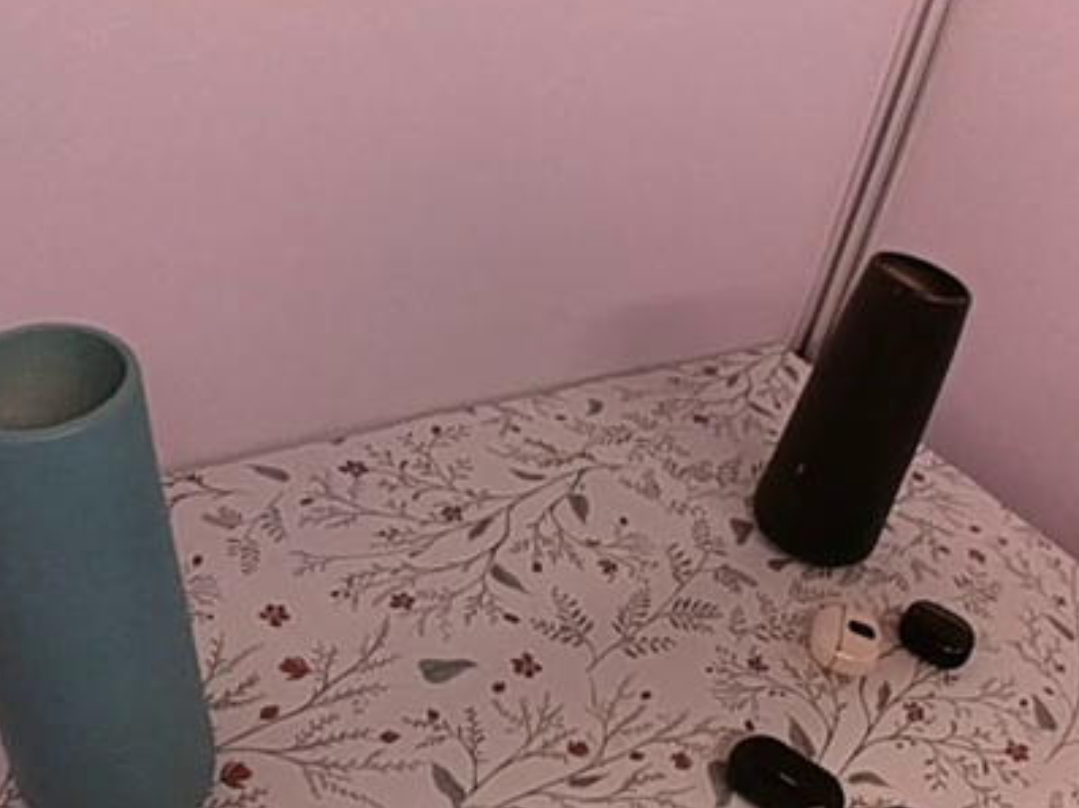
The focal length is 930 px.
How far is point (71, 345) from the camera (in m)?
0.278
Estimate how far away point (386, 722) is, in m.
0.445
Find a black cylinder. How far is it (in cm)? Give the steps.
Pixel: (858, 410)
Endpoints: (795, 559), (932, 264)
Size in the image = sqrt((932 - 795)**2 + (559 - 264)**2) = 325 px
Actual size ~ 22.4 cm
Distance = focal length * actual size / size in the image = 930 * 22.4 / 325 = 64.1 cm
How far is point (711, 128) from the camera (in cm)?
70.5
